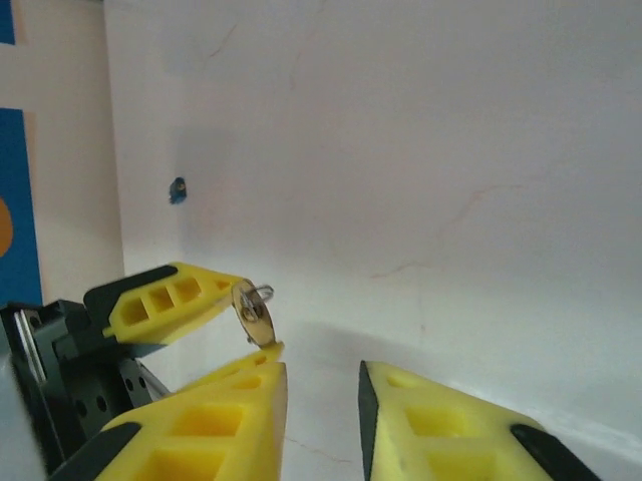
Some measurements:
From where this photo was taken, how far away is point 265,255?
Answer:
0.333 metres
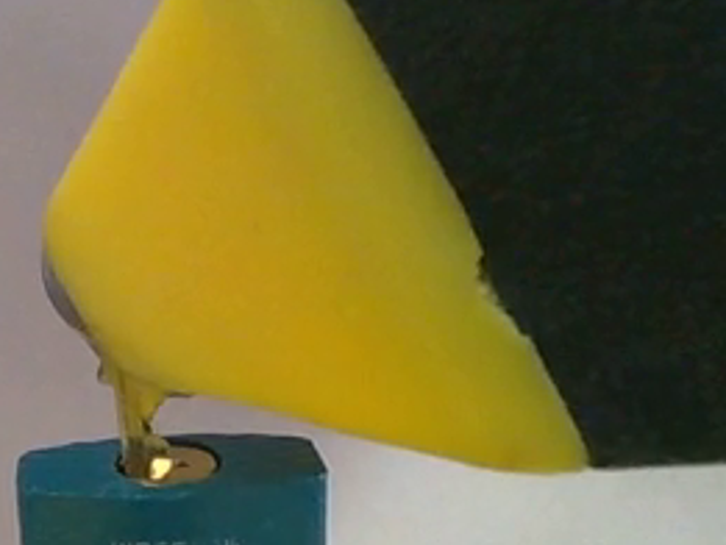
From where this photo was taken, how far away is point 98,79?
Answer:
0.341 metres
